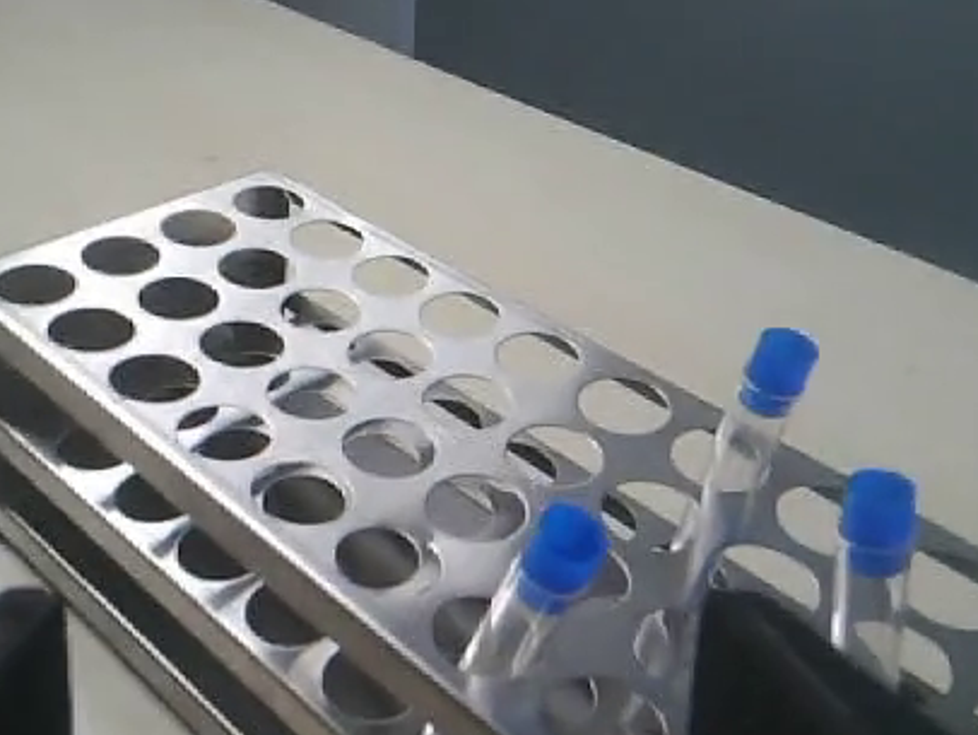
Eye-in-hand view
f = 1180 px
**Is the silver rack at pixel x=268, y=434 still farther away than 20 centimetres along the line the tool tip is pointing? Return a boolean.**
False

**Checking alignment with the silver rack: does the arm go left or right? Use a full sentence.**
Horizontally, the silver rack is offset from the gripper to the left.

